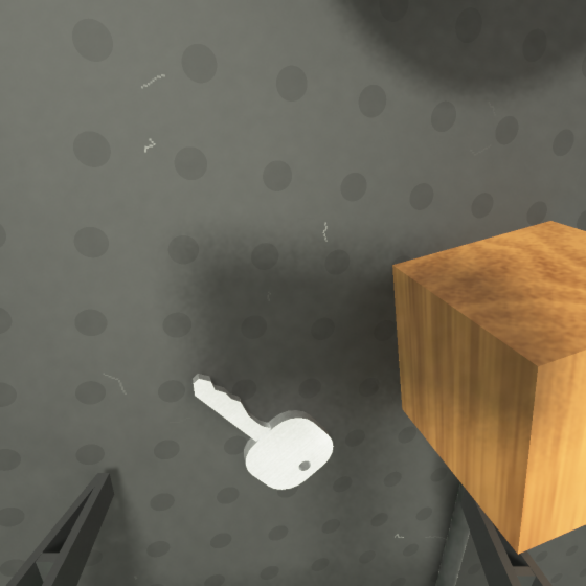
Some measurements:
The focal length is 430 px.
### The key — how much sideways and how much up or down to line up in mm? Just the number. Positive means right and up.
-5, +3

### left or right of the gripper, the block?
right

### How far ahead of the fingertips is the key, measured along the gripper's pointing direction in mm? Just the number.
13

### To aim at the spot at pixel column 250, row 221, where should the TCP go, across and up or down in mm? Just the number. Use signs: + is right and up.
-9, +68

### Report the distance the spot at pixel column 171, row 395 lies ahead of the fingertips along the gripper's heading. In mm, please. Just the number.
10

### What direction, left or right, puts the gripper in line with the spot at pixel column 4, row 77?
left

